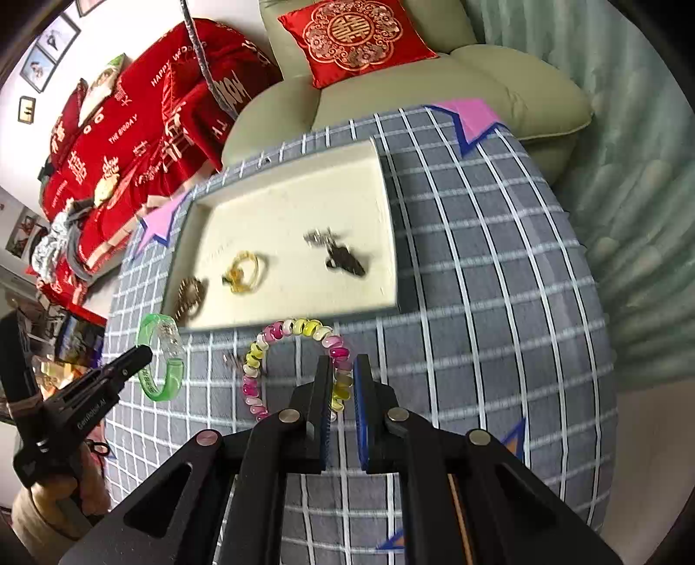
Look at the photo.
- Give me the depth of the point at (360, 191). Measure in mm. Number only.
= 283
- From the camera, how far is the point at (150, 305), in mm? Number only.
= 351
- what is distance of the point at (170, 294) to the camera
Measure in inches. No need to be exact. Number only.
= 12
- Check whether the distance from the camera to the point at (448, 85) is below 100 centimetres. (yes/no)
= Yes
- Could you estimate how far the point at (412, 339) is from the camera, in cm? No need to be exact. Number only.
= 21
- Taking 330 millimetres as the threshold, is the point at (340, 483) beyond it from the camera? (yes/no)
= No
